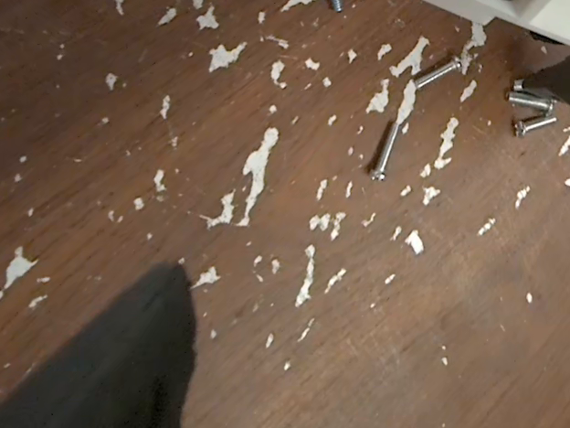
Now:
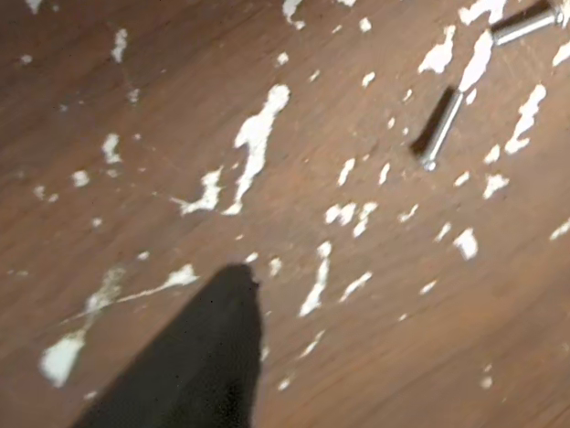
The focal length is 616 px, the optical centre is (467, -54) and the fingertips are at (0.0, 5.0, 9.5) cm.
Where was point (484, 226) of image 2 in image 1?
[426, 227]
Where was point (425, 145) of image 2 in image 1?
[376, 166]
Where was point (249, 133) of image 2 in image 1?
[253, 164]
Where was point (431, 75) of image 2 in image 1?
[375, 114]
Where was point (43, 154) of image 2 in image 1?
[114, 187]
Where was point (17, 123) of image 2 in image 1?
[98, 166]
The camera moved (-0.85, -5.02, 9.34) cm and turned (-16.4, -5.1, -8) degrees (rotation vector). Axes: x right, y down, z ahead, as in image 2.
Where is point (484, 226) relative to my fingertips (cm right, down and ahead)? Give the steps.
In image 1: (426, 227)
Lens distortion: small
Corrected for the turn = (426, 227) rotated by (16.4, 5.1, 8) degrees = (458, 30)
Parallax in y = 30 - 226 = -196 px
Pixels from centre = 30 - (-54) = 84 px
Depth = (focal length * move down - pixels from centre * move ahead) / parallax = (616 * (-5.02) - 84 * 9.34) / (-196) = (-3092.32 - 784.56) / (-196) = -3876.88 / (-196) = 19.8 cm
Right of the camera ~ 0.5 cm
Down from the camera ~ 8.4 cm
Offset = (right, down, depth) - fingertips = (0.5, 8.4, 19.8) - (0.0, 5.0, 9.5) = (0.5, 3.4, 10.3) cm
Would the fingertips close on that exact spot? no
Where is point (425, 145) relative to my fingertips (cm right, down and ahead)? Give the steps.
In image 1: (376, 166)
Lens distortion: small
Corrected for the turn = (376, 166) rotated by (16.4, 5.1, 8) degrees = (419, -30)
Parallax in y = -30 - 145 = -175 px
Pixels from centre = -30 - (-54) = 24 px
Depth = (focal length * move down - pixels from centre * move ahead) / parallax = (616 * (-5.02) - 24 * 9.34) / (-175) = (-3092.32 - 224.16) / (-175) = -3316.48 / (-175) = 19.0 cm
Right of the camera ~ -1.3 cm
Down from the camera ~ 5.7 cm
Offset = (right, down, depth) - fingertips = (-1.3, 5.7, 19.0) - (0.0, 5.0, 9.5) = (-1.3, 0.7, 9.5) cm
Would the fingertips close on that exact spot? no
